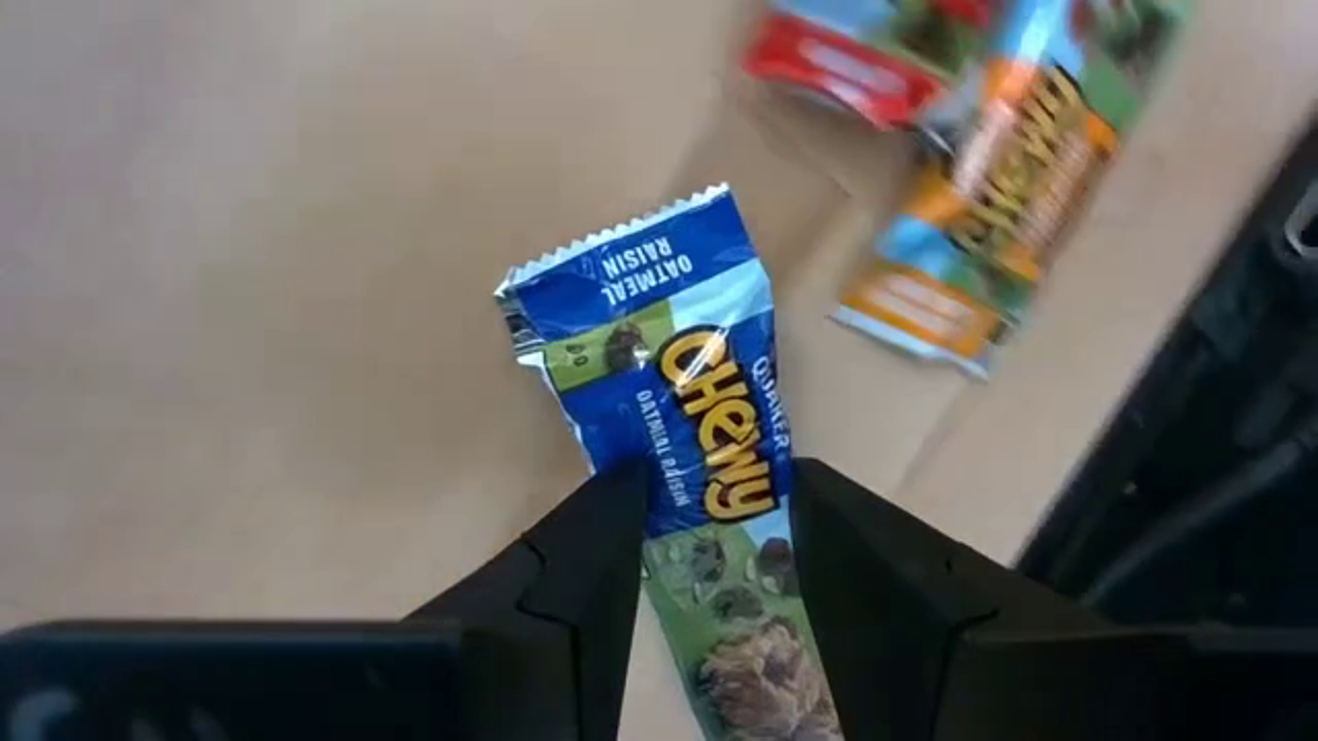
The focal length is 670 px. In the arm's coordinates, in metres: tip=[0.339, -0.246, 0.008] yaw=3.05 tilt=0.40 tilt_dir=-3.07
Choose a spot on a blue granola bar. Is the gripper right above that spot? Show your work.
Blue granola bar: pixel (657, 353)
Where the gripper would land: (725, 492)
Error right in the picture ≈ -0.012 m
Error up in the picture ≈ 0.026 m
Picture right, in the arm's axes = (cos(yaw), sin(yaw)) = (cos(3.05), sin(3.05)) = (-0.996, 0.091)
Picture up, in the arm's axes = (-sin(yaw), cos(yaw)) = (-0.091, -0.996)
Move = error right × picture right + error up × picture up = -0.012 × (-0.996, 0.091) + 0.026 × (-0.091, -0.996) = (0.010, -0.027) m
Target = tip + move = (0.339, -0.246) + (0.010, -0.027) = (0.349, -0.273) m
Length of the move = √(0.010² + (-0.027)²) = 0.029 m
Lined up (within 0.02 m)? 0.029 ≥ 0.02, so no
